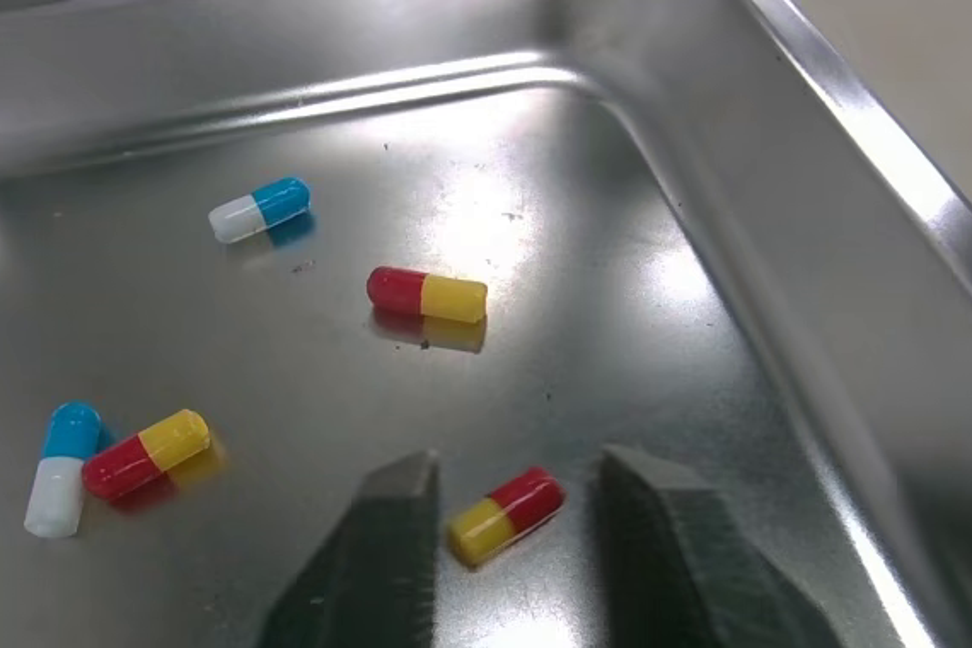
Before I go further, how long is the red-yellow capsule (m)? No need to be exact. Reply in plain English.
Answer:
Estimated 0.02 m.
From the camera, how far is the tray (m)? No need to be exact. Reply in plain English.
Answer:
It's about 0.10 m away.
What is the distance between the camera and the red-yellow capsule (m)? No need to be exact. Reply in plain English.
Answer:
Close to 0.10 m.
